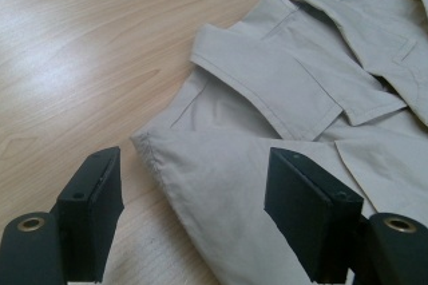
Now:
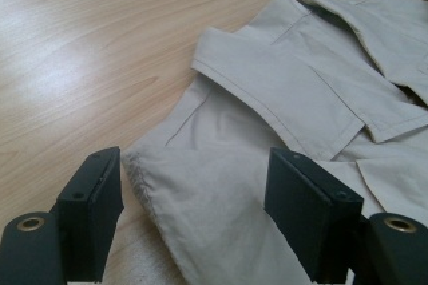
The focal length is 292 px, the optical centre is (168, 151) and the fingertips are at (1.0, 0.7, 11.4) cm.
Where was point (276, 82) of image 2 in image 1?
[265, 73]
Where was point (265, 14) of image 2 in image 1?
[257, 10]
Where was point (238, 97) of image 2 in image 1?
[232, 86]
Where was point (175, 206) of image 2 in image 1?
[181, 177]
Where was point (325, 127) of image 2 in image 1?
[308, 113]
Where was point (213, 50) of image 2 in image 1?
[209, 45]
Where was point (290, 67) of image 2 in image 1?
[279, 60]
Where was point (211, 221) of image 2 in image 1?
[212, 188]
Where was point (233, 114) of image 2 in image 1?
[227, 101]
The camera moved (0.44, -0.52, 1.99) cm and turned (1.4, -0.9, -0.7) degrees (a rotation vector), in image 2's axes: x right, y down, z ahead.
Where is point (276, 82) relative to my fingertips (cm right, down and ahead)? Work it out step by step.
In image 1: (265, 73)
Lens distortion: small
Corrected for the turn = (265, 73) rotated by (-1.4, 0.9, 0.7) degrees = (270, 81)
Disparity in x = 270 - 276 = -6 px, too small to triangulate
Depth by eye ≈ 15.2 cm
Right of the camera = (x - centre x) × depth / focal length = (276 - 168) × 15.2 / 292 = 5.6 cm
Down from the camera = (y - centre y) × depth / focal length = (82 - 151) × 15.2 / 292 = -3.6 cm
Offset = (right, down, depth) - fingertips = (5.6, -3.6, 15.2) - (1.0, 0.7, 11.4) = (4.6, -4.3, 3.8) cm
Is that point where the fingertips would close? no
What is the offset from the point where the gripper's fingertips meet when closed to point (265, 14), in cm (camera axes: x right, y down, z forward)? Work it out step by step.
In image 1: (257, 10)
Lens distortion: small
Corrected for the turn = (257, 10) rotated by (-1.4, 0.9, 0.7) degrees = (263, 19)
Disparity in y = 19 - 14 = 5 px, too small to triangulate
Depth by eye ≈ 20.4 cm
Right of the camera = (x - centre x) × depth / focal length = (265 - 168) × 20.4 / 292 = 6.8 cm
Down from the camera = (y - centre y) × depth / focal length = (14 - 151) × 20.4 / 292 = -9.6 cm
Offset = (right, down, depth) - fingertips = (6.8, -9.6, 20.4) - (1.0, 0.7, 11.4) = (5.8, -10.3, 9.0) cm
Is that point where the fingertips would close? no
